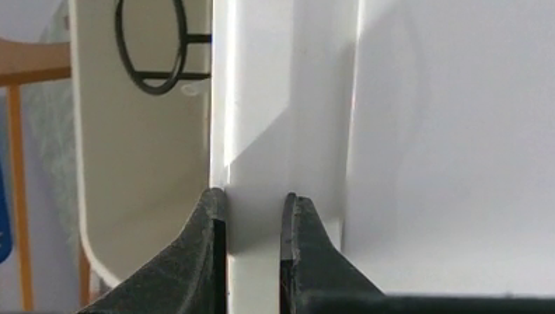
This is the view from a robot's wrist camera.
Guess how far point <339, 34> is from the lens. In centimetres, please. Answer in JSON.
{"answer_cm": 14.1}
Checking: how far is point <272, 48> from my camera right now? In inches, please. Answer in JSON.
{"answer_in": 5.1}
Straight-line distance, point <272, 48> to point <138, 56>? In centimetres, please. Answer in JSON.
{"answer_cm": 32.7}
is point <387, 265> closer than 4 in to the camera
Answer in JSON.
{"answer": false}
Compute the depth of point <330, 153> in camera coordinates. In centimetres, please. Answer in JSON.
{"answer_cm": 14.9}
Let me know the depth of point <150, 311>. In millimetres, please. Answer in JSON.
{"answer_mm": 78}
